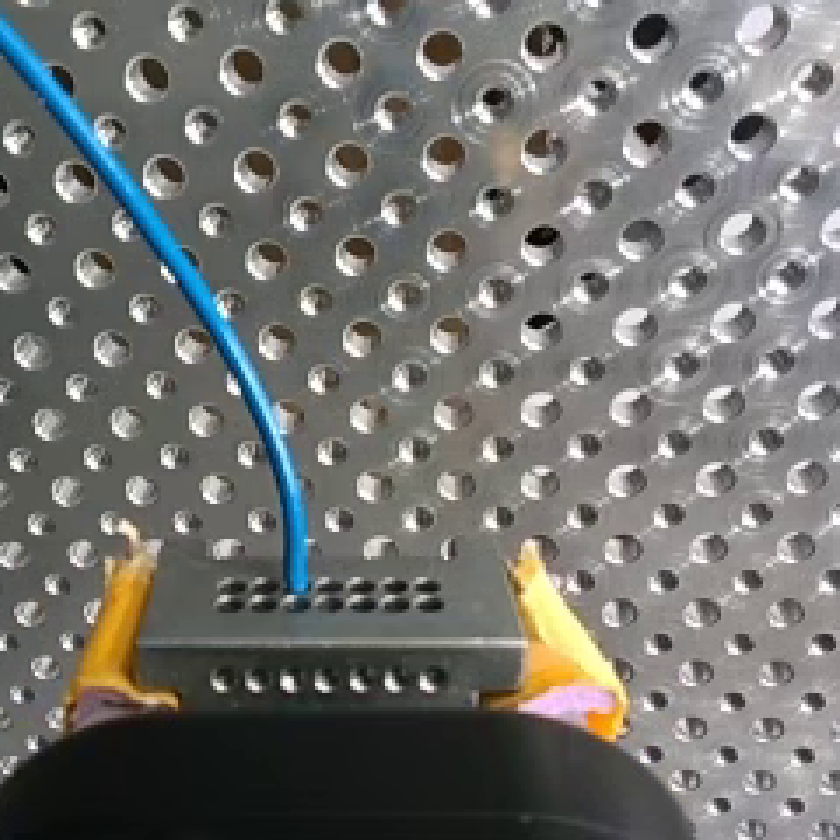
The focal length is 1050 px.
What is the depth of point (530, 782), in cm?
7.5
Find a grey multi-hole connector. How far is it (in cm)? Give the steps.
Location: (404, 635)
Endpoints: (145, 626), (519, 626)
Apparent span = 519 - 145 = 374 px
True span ≈ 4.0 cm
Depth = focal length · true span / apparent span = 1050 · 4.0 / 374 = 11.2 cm
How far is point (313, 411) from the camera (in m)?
0.253
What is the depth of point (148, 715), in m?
0.085
